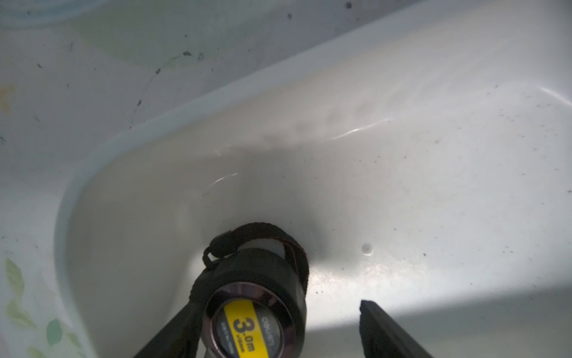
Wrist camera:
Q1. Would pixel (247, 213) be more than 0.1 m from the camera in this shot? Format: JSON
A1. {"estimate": true}

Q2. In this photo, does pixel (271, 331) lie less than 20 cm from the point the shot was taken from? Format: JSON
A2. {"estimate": true}

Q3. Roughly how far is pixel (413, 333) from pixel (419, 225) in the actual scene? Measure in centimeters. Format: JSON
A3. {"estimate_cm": 6.5}

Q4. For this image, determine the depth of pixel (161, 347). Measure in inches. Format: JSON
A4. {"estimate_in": 2.6}

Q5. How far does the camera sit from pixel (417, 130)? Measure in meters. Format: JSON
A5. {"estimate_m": 0.105}

